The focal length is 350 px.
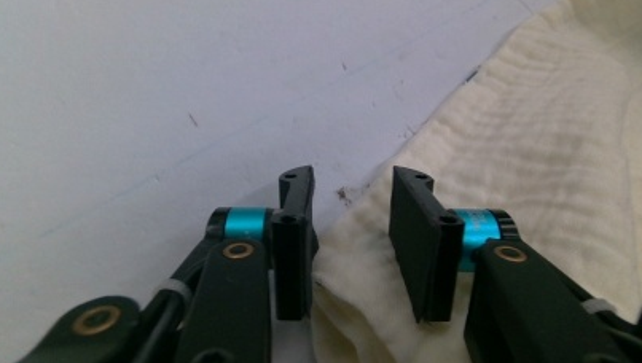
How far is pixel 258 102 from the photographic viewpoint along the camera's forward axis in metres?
0.128

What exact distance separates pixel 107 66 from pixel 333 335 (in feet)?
0.386

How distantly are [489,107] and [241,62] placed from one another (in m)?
0.106

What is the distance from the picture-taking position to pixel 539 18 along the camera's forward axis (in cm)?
18.9

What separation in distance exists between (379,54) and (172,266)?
11.9cm

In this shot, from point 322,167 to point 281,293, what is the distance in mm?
55

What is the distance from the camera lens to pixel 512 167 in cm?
12.4

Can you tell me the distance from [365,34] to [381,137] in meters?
0.056

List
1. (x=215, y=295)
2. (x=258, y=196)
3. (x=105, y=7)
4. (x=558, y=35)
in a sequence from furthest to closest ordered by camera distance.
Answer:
(x=558, y=35) → (x=105, y=7) → (x=258, y=196) → (x=215, y=295)

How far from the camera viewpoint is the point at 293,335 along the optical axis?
0.271 feet

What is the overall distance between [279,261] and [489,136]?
10.2 centimetres

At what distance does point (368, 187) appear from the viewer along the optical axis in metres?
0.110

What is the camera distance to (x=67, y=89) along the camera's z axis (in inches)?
4.51

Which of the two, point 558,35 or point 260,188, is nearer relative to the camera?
point 260,188

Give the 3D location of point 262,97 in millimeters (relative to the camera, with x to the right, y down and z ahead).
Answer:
(-22, -31, 129)

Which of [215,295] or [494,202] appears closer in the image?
[215,295]

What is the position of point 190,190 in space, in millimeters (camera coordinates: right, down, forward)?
(-41, 3, 108)

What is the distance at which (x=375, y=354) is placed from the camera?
8.6 cm

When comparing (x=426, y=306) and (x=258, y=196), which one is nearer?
(x=426, y=306)

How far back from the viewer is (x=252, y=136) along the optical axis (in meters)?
0.121

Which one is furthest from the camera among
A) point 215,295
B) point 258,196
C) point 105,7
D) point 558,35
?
point 558,35

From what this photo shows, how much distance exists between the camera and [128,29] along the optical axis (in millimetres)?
130

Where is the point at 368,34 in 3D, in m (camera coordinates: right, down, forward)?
(0.022, -0.067, 0.157)
